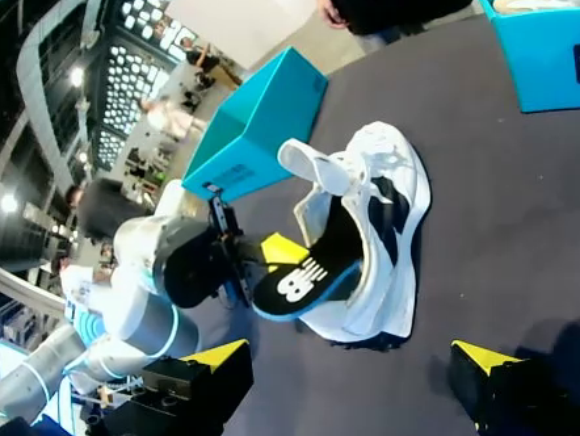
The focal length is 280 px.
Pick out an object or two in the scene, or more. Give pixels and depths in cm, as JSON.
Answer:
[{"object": "insole", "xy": [307, 280], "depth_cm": 21.3}, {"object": "shoe", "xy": [387, 238], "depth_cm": 25.4}]

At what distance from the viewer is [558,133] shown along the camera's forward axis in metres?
0.189

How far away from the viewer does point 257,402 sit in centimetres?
38.0

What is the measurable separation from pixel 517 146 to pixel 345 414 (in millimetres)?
379

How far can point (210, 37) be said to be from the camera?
16.078ft

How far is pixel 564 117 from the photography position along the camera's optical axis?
0.606 ft

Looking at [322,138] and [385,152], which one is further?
[322,138]

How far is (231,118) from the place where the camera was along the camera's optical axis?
34.13 inches

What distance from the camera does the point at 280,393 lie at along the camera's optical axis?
352mm

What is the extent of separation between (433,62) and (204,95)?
744.9 centimetres

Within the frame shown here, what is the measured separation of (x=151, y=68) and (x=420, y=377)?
7.986 m

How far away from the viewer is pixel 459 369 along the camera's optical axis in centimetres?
7.7

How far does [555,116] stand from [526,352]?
0.902 ft

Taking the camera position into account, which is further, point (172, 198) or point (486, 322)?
point (172, 198)

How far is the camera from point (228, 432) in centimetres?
40.7

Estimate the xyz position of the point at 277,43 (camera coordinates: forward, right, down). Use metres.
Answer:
(4.908, -0.453, -3.578)

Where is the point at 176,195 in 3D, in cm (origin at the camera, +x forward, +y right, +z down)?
(194.4, -85.7, -18.3)

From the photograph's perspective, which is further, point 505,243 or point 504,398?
point 505,243
